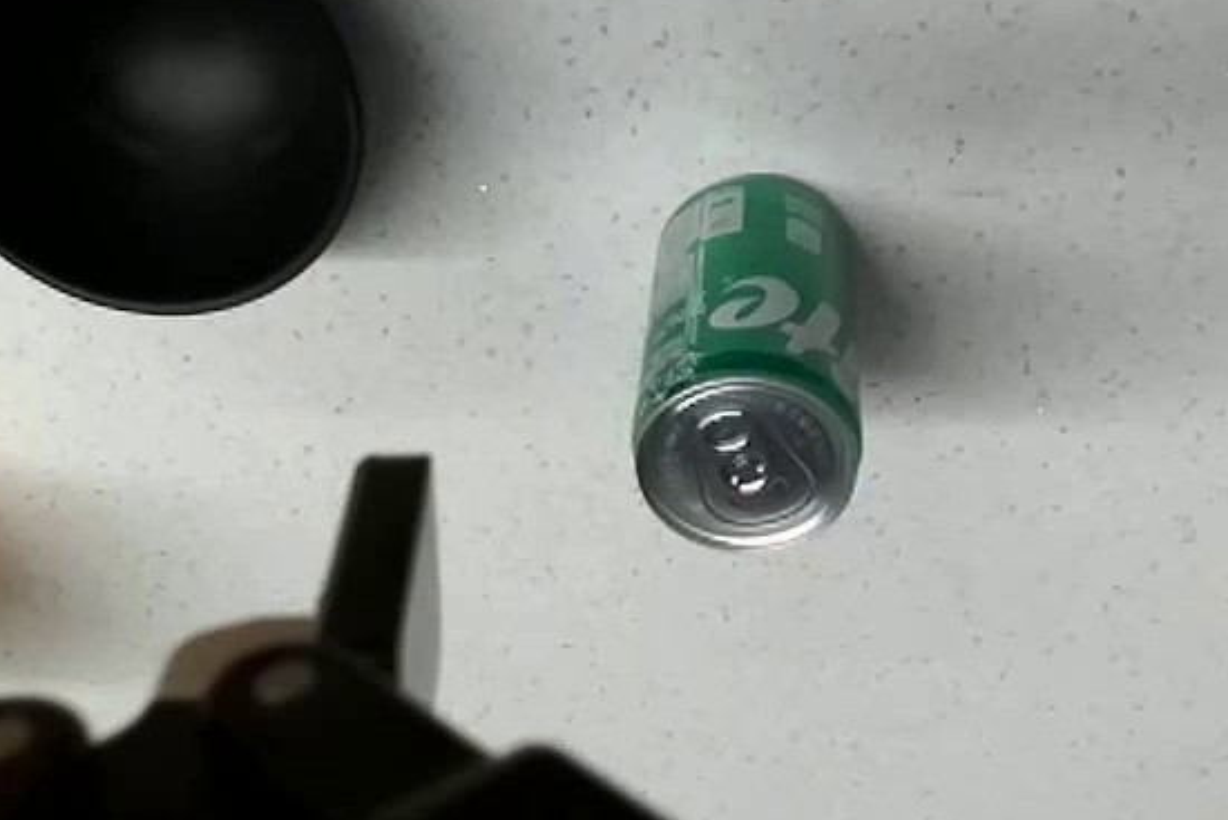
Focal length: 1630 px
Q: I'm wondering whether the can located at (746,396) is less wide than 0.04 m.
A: No
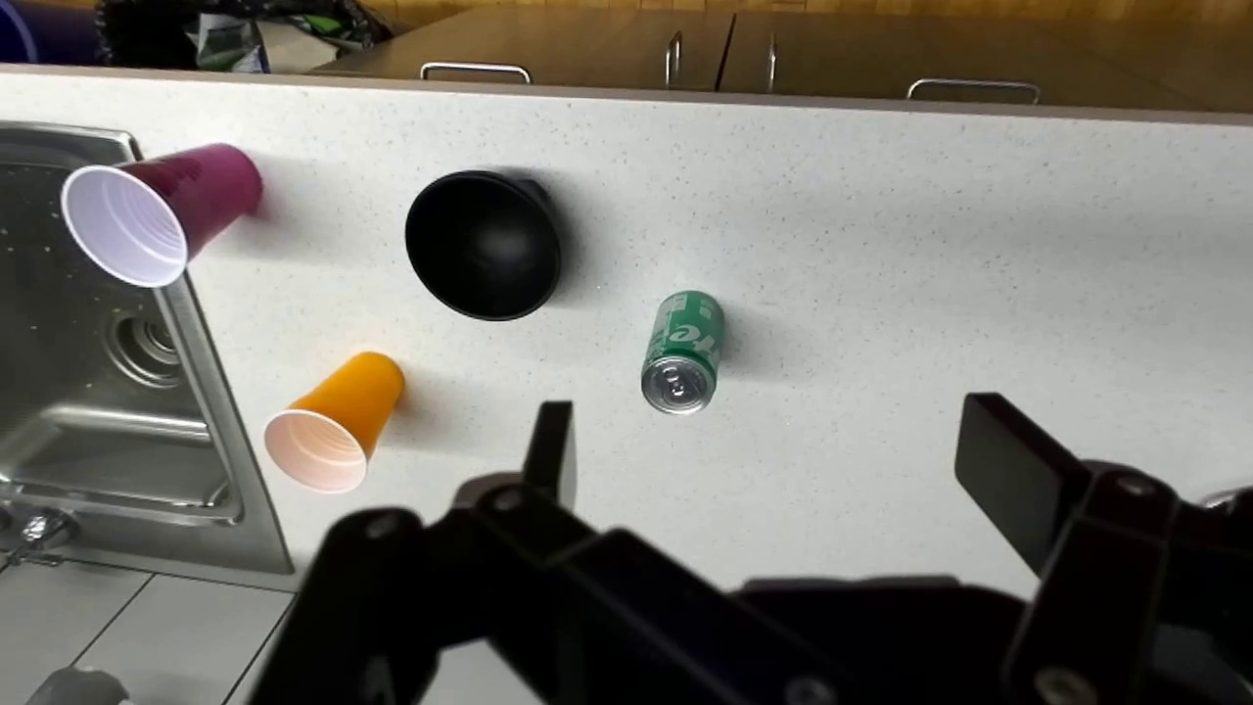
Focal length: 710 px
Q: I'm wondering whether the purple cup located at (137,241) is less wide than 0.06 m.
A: No
